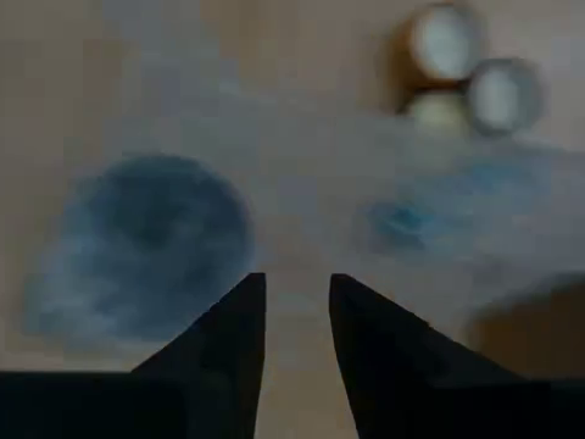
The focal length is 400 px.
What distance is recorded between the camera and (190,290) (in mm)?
273

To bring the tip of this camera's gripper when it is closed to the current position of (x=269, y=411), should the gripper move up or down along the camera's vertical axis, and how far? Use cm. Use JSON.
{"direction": "down", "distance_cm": 12.5}

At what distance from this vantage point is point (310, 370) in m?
0.303

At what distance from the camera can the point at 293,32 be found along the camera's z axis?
291 mm

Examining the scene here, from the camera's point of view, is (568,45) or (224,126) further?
(568,45)

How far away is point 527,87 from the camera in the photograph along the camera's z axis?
31.5cm

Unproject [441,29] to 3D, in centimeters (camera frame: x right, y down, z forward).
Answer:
(10.6, -13.5, 29.0)

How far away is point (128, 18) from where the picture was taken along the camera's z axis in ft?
0.837

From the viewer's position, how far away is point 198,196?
0.273 meters

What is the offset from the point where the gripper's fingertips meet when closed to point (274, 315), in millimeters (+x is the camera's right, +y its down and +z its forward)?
(-15, 52, 183)

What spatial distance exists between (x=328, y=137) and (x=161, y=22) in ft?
0.466

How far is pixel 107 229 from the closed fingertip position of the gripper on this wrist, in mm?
193

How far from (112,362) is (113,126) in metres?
0.160

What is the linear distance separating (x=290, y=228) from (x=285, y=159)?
51 mm

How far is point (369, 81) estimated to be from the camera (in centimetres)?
31.1

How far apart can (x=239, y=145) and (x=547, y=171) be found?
0.908ft

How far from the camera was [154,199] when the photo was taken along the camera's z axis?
26.4 cm

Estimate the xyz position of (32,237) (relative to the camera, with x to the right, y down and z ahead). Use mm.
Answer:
(-168, 11, 241)

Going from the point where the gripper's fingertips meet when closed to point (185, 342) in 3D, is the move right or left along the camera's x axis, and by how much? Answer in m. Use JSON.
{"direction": "left", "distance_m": 0.019}

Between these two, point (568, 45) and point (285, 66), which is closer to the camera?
point (285, 66)

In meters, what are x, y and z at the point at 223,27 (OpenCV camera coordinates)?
(-0.049, -0.135, 0.275)

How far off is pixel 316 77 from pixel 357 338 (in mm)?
250

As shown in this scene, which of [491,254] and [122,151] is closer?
[122,151]

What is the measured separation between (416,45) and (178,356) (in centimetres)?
29.6

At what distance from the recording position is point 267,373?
29.2 cm
